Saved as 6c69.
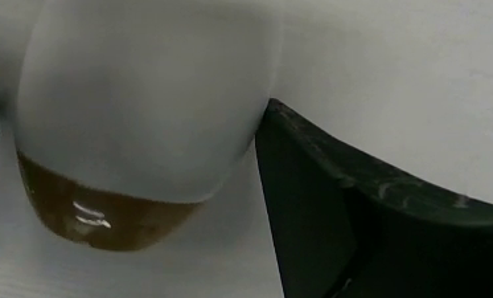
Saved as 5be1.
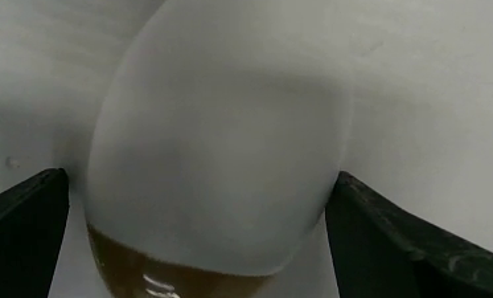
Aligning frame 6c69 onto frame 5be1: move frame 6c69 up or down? Down.
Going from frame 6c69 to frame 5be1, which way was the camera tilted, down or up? Up.
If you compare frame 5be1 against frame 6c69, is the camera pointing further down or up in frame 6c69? Down.
